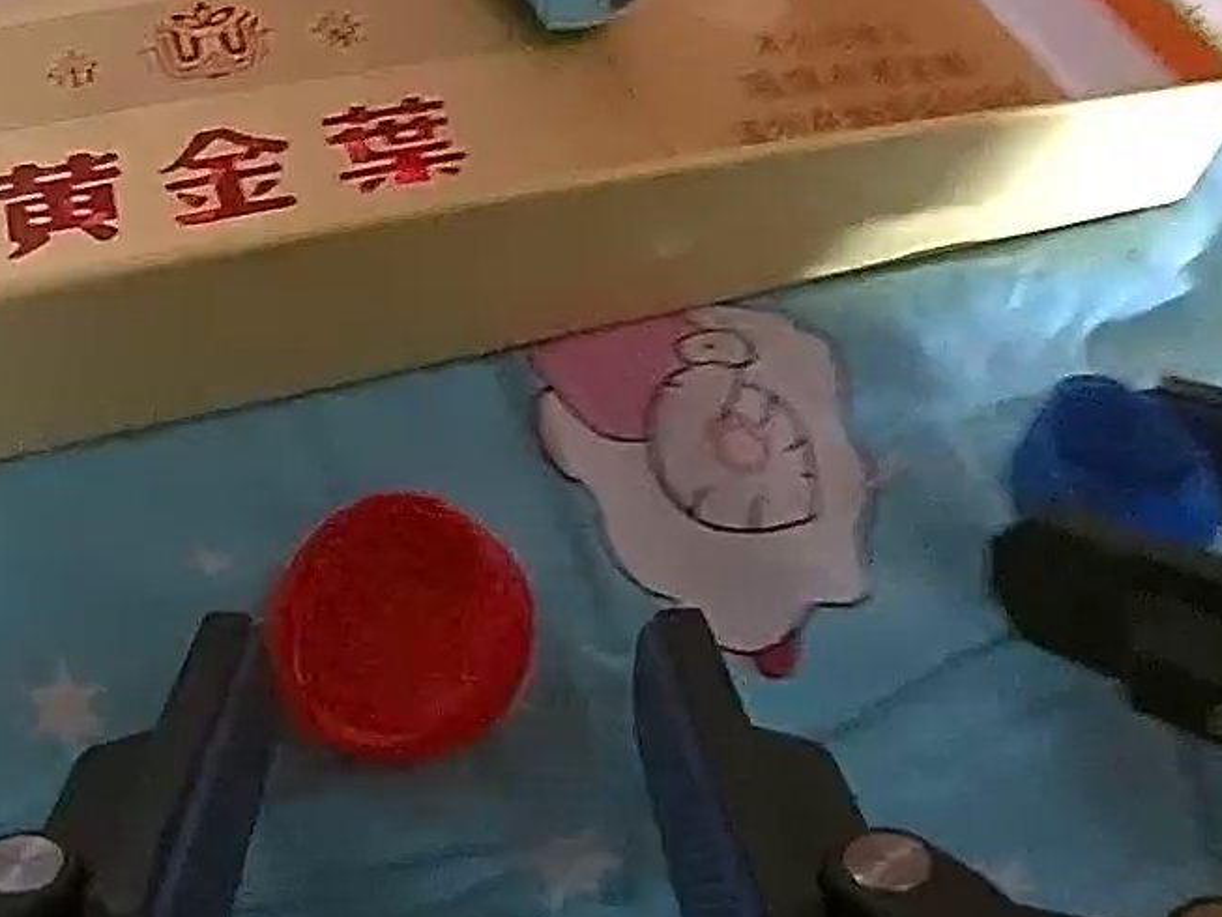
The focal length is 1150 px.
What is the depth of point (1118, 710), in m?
0.134
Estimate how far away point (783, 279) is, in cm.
17.5
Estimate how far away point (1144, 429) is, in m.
0.132
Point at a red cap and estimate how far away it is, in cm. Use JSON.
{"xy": [405, 625], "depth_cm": 13.0}
